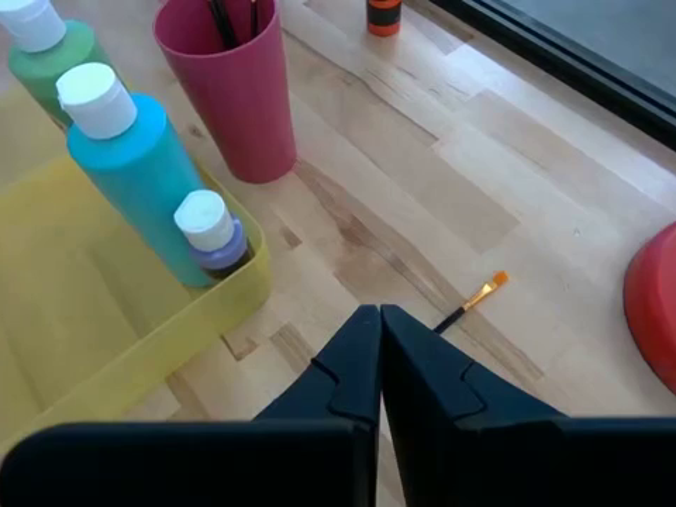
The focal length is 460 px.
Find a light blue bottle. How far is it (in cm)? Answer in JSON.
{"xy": [126, 147], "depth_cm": 21.0}
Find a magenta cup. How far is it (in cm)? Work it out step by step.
Position in the image: (231, 79)
Edges: (187, 95), (287, 82)
Span in the image = √((287 − 187)² + (95 − 82)²) = 101 px
Physical span ≈ 6.3 cm
Depth = focal length × physical span / span in the image = 460 × 6.3 / 101 = 28.7 cm
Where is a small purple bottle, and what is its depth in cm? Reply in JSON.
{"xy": [213, 231], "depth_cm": 23.2}
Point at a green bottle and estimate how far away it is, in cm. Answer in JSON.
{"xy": [57, 44], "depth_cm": 24.6}
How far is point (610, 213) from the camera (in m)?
0.334
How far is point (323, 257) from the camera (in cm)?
33.4
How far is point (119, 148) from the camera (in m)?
0.210
